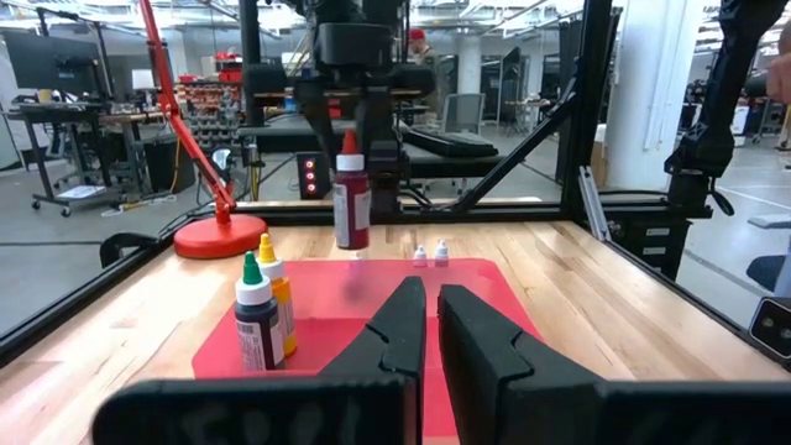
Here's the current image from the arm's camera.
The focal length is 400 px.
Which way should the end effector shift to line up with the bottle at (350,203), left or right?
Left for the bottle at (350,203).
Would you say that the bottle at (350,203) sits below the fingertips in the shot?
No.
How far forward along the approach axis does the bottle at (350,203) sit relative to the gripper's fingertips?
29.2 cm in the pointing direction.
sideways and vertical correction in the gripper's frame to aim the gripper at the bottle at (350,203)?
You'd move 6.0 cm left and 6.1 cm down.
